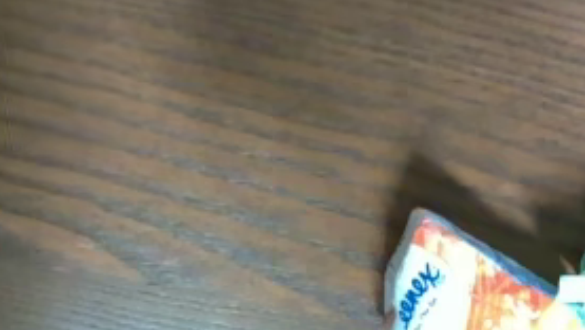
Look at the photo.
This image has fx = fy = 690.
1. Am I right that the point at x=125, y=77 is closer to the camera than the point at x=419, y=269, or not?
No.
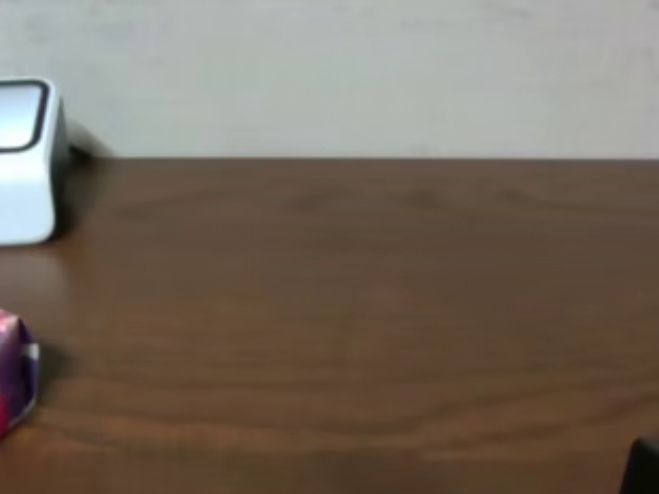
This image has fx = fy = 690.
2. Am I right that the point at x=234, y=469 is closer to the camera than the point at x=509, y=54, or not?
Yes.
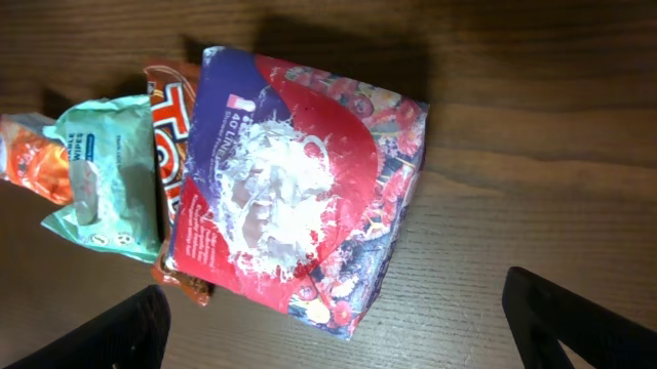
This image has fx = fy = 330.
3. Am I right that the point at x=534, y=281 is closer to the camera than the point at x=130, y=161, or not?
Yes.
